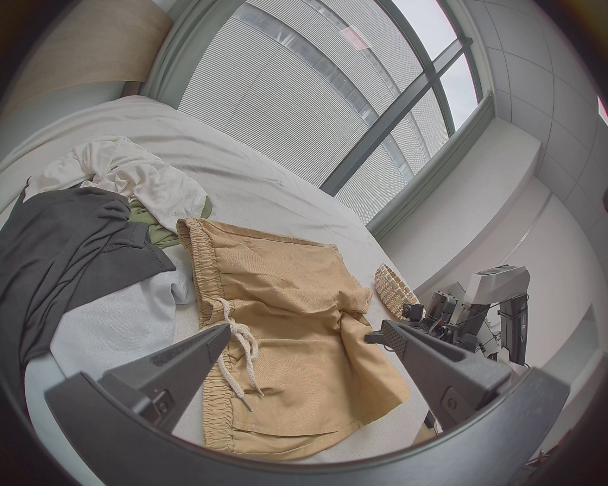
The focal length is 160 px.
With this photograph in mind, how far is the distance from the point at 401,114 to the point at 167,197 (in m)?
1.667

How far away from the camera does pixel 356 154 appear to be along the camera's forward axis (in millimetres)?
1286

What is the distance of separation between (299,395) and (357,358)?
0.122m

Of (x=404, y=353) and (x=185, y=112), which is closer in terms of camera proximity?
(x=404, y=353)

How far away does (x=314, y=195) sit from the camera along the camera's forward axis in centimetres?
100.4

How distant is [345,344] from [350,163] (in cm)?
141.9

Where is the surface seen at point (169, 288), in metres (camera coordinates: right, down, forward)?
(-0.151, 0.050, 0.149)

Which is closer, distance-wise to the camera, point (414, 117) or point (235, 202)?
point (235, 202)

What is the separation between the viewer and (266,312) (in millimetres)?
219

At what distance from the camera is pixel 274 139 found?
3.476 ft

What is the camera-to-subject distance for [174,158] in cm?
33.6

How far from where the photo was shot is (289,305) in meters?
0.225

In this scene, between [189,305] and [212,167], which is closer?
[189,305]

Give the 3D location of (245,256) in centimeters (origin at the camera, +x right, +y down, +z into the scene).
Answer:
(-8.2, 1.8, 22.6)

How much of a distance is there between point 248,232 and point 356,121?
54.72 inches

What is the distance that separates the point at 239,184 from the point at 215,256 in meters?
0.344

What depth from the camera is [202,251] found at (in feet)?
0.634

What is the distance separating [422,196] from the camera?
1.686 meters

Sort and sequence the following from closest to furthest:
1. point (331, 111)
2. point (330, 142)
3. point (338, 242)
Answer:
point (338, 242)
point (331, 111)
point (330, 142)

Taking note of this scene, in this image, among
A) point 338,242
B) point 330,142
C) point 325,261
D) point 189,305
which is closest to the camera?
point 189,305

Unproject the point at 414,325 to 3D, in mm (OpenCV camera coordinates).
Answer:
(204, 150, 248)

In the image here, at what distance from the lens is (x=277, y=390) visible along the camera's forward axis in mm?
158

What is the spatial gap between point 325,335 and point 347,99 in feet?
4.898
